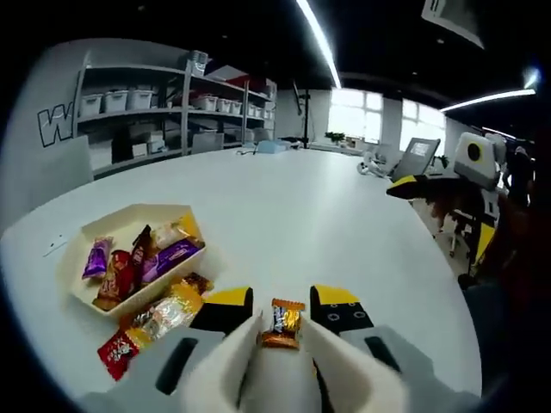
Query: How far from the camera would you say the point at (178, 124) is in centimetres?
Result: It's roughly 238.2 centimetres from the lens.
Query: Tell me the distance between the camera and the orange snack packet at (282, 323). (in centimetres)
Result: The orange snack packet at (282, 323) sits about 11.3 centimetres away.
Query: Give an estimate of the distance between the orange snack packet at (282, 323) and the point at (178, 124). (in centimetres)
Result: Best guess: 313.0 centimetres.
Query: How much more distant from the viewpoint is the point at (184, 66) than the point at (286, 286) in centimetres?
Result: I'd say 152.3 centimetres.
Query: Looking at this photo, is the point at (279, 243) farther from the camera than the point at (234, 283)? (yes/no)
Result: Yes.
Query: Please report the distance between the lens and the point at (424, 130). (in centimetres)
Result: That's 389.5 centimetres.
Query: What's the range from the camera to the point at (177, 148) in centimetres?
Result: Estimated at 250.7 centimetres.
